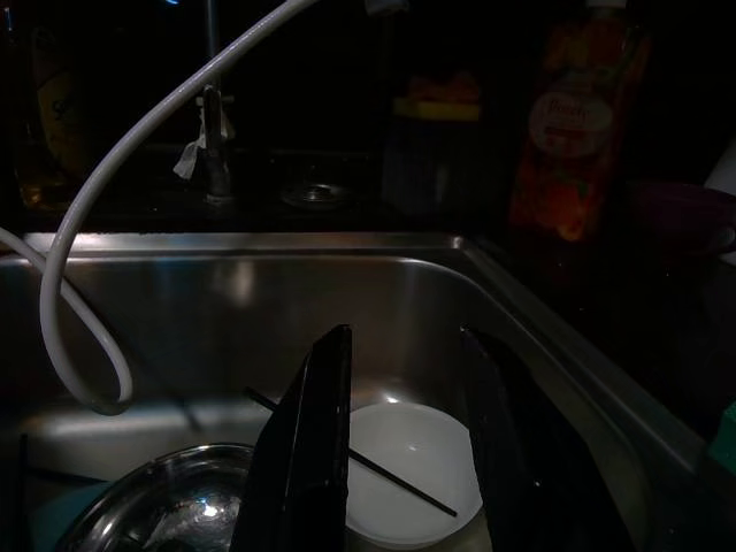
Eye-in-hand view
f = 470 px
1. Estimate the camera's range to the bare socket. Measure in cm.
not in view
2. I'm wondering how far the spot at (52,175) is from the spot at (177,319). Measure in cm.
approx. 17.5 cm
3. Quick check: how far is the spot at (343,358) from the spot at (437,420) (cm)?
approx. 39.9 cm
